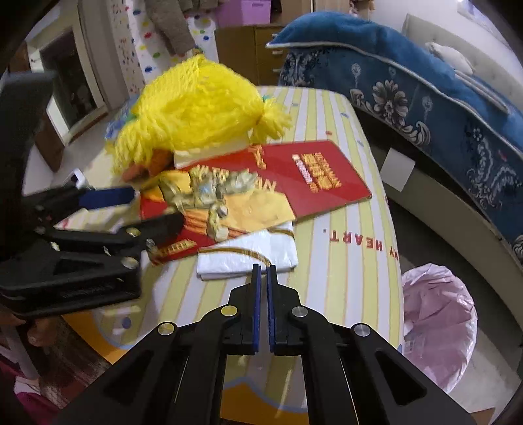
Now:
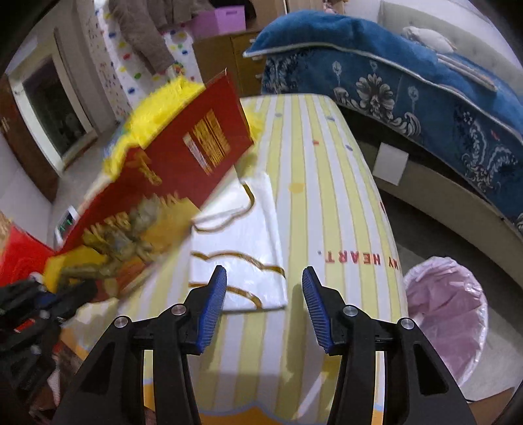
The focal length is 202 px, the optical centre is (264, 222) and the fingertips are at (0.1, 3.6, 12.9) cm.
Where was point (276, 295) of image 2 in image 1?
[286, 256]
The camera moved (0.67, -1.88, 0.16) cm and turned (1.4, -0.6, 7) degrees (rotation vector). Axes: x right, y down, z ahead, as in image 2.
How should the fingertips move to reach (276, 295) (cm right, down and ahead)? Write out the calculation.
Match in image 1: (286, 256)
Lens distortion: too large to triangulate
Depth ≈ 12.9 cm
Right of the camera ≈ 0.8 cm
Down from the camera ≈ 4.9 cm
Offset = (right, down, depth) - fingertips = (0.8, 4.9, 12.9) - (0.1, 3.6, 12.9) = (0.7, 1.3, 0.0) cm
Would the fingertips close on that exact spot? maybe
